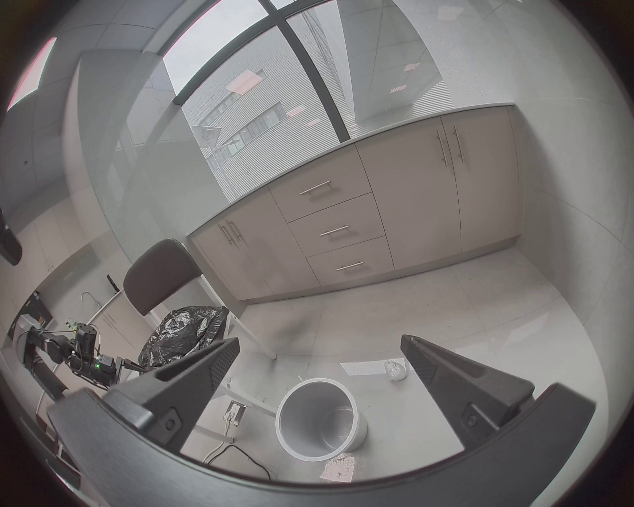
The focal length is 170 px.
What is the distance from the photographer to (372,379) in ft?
1.843

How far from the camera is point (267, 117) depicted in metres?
1.027

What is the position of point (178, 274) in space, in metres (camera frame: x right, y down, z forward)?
(-0.545, 0.079, 0.554)

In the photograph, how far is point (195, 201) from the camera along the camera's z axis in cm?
116.7

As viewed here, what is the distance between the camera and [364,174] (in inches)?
26.13

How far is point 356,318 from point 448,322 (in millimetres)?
452

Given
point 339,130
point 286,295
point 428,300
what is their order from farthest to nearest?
point 286,295
point 339,130
point 428,300

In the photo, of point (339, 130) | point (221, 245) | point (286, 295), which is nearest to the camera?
point (339, 130)

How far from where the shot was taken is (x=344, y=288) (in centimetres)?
111.2

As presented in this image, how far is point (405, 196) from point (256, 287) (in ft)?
3.616

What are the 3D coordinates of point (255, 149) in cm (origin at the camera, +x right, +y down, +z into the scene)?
(-48.7, -82.5, 118.0)

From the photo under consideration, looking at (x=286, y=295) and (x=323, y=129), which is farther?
(x=286, y=295)

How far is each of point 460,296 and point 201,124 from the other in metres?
2.227

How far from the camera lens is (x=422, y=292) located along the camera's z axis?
0.801 metres

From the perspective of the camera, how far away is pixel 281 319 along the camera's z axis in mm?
1118

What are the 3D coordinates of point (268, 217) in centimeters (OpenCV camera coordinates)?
(-25.4, -19.1, 87.5)

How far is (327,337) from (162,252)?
33.69 inches

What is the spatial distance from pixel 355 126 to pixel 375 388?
1.390m

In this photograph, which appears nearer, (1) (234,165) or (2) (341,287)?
(2) (341,287)

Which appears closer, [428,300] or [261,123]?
[428,300]

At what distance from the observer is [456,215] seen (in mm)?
648

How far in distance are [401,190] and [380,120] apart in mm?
625

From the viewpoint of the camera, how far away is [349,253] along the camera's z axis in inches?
34.99
